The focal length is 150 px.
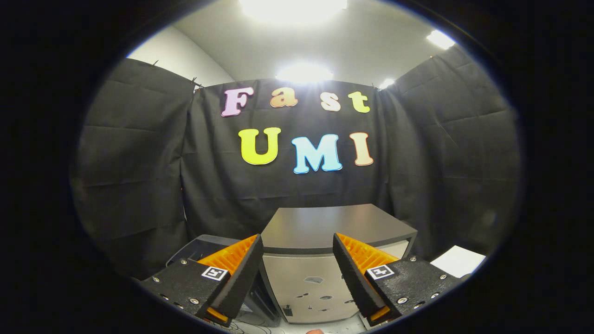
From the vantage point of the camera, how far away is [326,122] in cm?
111.1

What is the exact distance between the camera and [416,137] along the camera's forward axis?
32.65 inches

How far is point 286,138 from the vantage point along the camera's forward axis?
1.110 meters

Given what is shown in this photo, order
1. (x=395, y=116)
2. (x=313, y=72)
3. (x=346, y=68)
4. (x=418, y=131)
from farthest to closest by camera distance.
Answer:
1. (x=313, y=72)
2. (x=346, y=68)
3. (x=395, y=116)
4. (x=418, y=131)

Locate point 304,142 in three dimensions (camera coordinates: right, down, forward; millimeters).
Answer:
(25, -263, 1100)

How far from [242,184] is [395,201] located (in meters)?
1.151

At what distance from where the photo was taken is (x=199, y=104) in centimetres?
96.9

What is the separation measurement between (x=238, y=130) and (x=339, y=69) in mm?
2305

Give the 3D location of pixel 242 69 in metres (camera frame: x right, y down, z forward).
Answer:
(-1.079, -2.177, 1.990)

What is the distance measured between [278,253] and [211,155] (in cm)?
101.5

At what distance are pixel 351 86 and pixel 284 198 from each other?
1324 mm

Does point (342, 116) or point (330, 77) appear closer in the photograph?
point (342, 116)

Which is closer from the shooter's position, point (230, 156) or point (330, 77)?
point (230, 156)

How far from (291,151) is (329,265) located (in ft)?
3.062

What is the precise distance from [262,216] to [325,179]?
563 mm

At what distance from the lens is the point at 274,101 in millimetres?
1104

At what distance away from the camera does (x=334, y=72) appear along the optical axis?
6.950ft

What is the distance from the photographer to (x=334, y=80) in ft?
3.942

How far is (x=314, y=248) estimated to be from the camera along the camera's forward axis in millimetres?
282

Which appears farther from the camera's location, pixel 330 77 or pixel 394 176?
pixel 330 77

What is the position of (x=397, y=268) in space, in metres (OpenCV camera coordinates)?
(0.060, 0.068, 0.061)

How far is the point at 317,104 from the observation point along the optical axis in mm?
1126

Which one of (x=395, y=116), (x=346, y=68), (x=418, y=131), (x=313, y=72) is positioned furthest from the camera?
(x=313, y=72)
